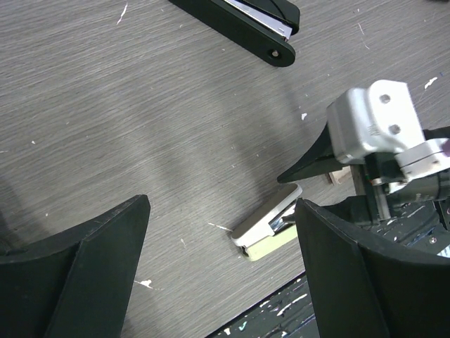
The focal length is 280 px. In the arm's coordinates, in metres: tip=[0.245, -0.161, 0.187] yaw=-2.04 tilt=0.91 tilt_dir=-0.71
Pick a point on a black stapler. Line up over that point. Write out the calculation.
Black stapler: pixel (261, 26)
Spot straight below the gripper: (176, 183)
Gap right in the image ≈ 0.089 m
Gap up in the image ≈ 0.180 m
Image right, in the arm's axes = (cos(yaw), sin(yaw)) = (cos(-2.04), sin(-2.04)) = (-0.452, -0.892)
Image up, in the arm's axes = (-sin(yaw), cos(yaw)) = (0.892, -0.452)
Move = gap right × image right + gap up × image up = 0.089 × (-0.452, -0.892) + 0.180 × (0.892, -0.452) = (0.120, -0.161) m
Goal = tip + move = (0.245, -0.161) + (0.120, -0.161) = (0.365, -0.322) m
Length of the move = √(0.120² + (-0.161)²) = 0.201 m
Already lined up (within 0.02 m)? 0.201 ≥ 0.02, so no
